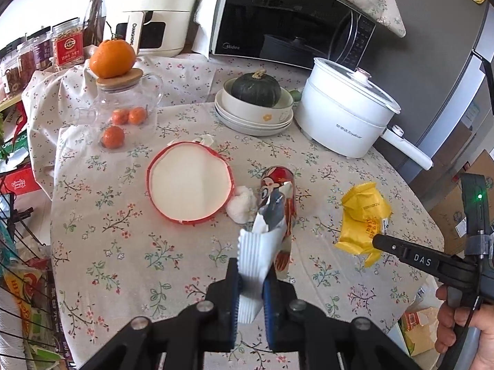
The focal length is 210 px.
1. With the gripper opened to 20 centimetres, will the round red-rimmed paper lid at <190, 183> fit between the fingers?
Yep.
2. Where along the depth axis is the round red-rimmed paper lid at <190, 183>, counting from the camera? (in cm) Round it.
~28 centimetres.
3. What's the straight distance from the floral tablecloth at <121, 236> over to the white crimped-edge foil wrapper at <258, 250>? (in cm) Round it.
~21 centimetres.
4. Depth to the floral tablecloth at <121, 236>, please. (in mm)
~232 millimetres.
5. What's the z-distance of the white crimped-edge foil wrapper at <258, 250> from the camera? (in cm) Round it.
~10 centimetres.
